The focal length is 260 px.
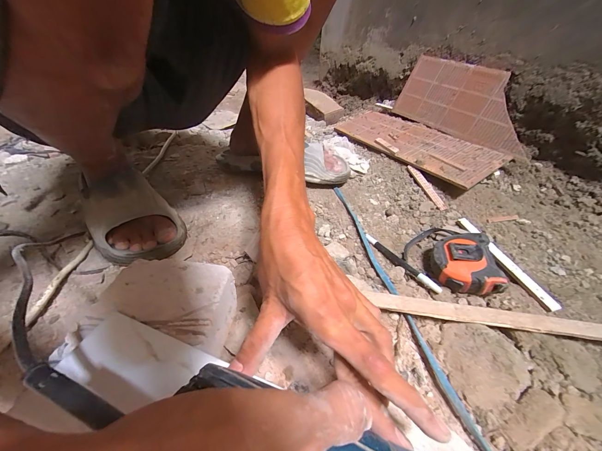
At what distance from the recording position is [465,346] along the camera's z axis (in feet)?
1.028

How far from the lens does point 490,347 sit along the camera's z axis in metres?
0.300

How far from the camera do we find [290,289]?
0.206 metres

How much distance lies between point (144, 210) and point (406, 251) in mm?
441

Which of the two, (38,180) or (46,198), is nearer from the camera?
(46,198)

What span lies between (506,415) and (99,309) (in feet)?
1.385

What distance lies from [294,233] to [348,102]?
3.199ft

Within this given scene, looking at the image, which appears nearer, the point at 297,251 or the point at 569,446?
the point at 297,251

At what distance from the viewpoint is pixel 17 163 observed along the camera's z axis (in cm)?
60.8

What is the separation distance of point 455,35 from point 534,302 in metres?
0.657

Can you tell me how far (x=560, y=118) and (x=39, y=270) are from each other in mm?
966

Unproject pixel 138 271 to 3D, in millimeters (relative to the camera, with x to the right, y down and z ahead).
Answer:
(-179, 51, 282)

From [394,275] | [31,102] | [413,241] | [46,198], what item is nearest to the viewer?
[31,102]

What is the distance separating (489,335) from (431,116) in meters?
0.585

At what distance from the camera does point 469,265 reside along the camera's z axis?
14.16 inches

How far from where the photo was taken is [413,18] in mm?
719

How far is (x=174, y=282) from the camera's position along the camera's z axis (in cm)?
27.3

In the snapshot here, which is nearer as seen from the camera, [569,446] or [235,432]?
[235,432]

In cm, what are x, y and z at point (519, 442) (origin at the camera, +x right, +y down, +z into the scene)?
(21.3, 21.3, 25.1)

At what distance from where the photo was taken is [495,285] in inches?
13.67

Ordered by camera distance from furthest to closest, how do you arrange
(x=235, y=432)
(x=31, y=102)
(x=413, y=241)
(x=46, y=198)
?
(x=46, y=198)
(x=413, y=241)
(x=31, y=102)
(x=235, y=432)

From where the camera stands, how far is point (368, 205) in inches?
20.67

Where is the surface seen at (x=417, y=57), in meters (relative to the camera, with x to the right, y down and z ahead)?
(0.334, -0.484, 0.738)
